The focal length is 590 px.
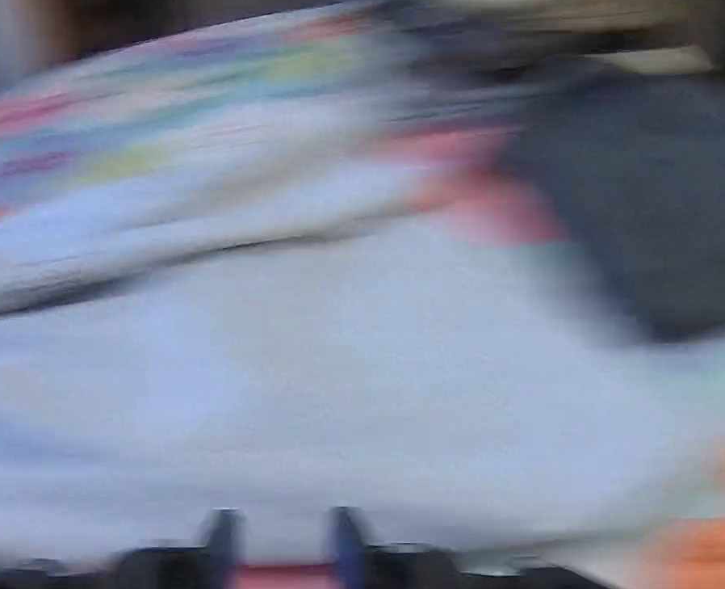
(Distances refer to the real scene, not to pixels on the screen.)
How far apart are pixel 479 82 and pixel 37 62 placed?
3.296ft

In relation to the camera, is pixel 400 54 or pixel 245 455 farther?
pixel 400 54

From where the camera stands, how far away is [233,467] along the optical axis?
0.737ft

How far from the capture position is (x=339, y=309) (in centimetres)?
28.8

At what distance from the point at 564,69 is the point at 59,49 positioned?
1066mm

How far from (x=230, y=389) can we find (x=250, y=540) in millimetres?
76

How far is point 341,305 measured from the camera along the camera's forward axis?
290mm

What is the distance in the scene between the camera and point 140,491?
21.8 cm

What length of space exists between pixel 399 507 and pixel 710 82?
0.38m

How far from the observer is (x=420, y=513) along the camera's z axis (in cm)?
20.2

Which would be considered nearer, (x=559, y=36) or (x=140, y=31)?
(x=559, y=36)

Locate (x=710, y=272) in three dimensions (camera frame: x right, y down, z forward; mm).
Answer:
(172, -17, 262)

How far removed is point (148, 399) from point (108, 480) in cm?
4.4

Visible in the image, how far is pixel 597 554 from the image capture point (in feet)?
0.58

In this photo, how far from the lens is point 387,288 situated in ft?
0.97

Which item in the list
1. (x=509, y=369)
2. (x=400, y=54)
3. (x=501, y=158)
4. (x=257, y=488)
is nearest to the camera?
(x=257, y=488)

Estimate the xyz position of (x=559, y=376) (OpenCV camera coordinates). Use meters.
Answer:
(0.083, 0.032, 0.242)

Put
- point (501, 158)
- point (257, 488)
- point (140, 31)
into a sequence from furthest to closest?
point (140, 31)
point (501, 158)
point (257, 488)

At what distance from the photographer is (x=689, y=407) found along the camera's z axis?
0.22m

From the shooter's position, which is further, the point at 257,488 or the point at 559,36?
the point at 559,36

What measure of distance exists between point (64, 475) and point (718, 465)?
0.27 m

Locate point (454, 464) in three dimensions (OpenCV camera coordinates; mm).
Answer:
(35, 62, 216)

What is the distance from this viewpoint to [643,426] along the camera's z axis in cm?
21.7
